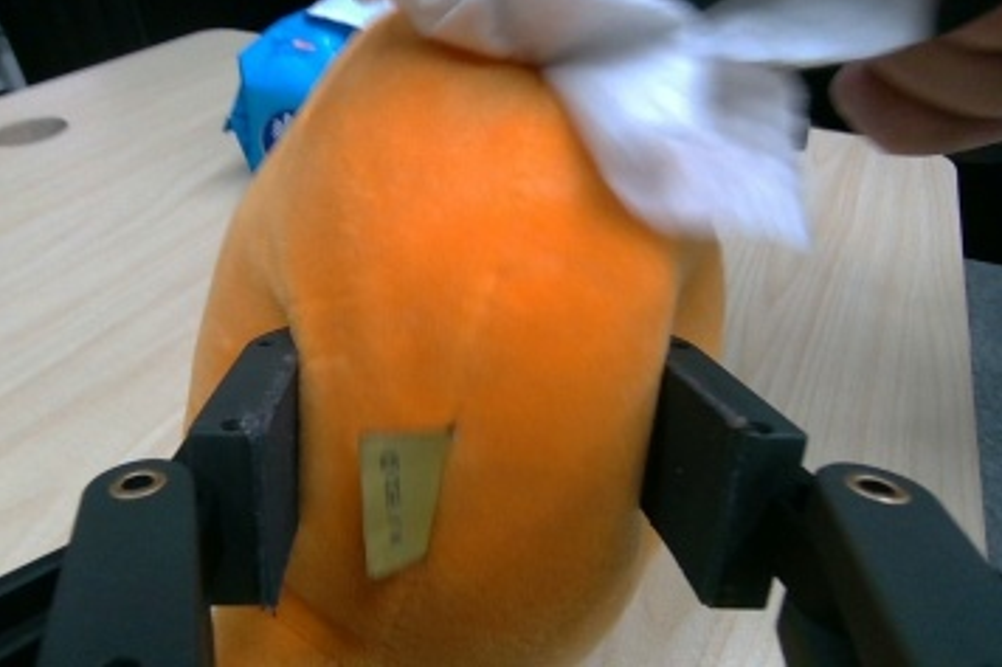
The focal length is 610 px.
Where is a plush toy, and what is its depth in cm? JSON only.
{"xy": [482, 296], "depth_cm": 8.8}
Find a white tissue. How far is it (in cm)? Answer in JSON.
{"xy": [676, 91], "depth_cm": 9.5}
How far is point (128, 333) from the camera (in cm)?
24.3
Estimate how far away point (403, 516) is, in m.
0.079
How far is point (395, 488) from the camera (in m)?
0.079
